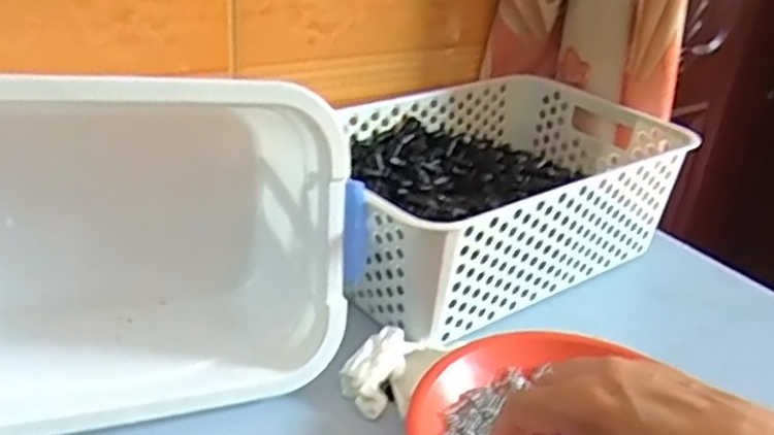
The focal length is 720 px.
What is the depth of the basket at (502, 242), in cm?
61.2
